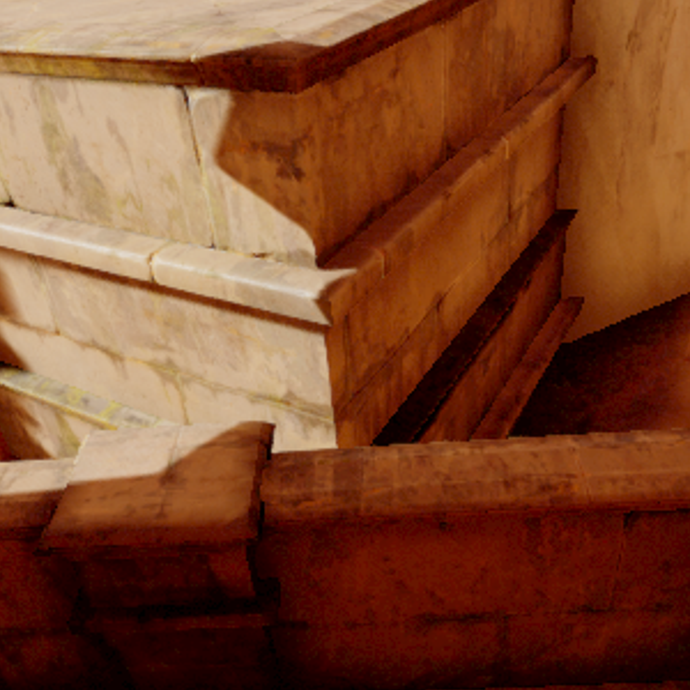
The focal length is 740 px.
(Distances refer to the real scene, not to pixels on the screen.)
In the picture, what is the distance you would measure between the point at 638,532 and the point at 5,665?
2.61 meters

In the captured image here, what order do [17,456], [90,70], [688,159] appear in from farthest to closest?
[688,159] → [17,456] → [90,70]

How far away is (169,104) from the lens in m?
3.11

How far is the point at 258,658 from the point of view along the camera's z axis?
112 inches

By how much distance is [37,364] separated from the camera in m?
4.87

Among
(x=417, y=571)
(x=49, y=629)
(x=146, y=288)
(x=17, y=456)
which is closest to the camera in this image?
(x=417, y=571)

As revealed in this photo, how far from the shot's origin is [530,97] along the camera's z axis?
16.4 feet

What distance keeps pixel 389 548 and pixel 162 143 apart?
1979 mm

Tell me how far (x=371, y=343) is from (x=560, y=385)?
358cm

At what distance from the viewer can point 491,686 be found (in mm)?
3106

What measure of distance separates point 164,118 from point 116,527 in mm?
1739

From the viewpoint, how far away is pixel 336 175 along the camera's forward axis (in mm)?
3144

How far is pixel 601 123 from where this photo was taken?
6120 millimetres

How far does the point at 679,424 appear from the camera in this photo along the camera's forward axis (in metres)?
6.04

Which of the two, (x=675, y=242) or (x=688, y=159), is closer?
(x=688, y=159)

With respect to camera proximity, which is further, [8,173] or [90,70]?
[8,173]

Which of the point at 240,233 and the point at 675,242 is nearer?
the point at 240,233

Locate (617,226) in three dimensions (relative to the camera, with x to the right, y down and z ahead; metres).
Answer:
(2.46, -1.06, 6.71)

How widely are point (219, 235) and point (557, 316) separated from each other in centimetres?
421

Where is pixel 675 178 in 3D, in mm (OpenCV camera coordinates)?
(2923, -1470, 6593)

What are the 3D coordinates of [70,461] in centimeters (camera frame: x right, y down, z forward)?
(-106, 45, 280)

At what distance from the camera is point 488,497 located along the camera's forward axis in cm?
248

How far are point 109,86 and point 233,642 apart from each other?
239 centimetres
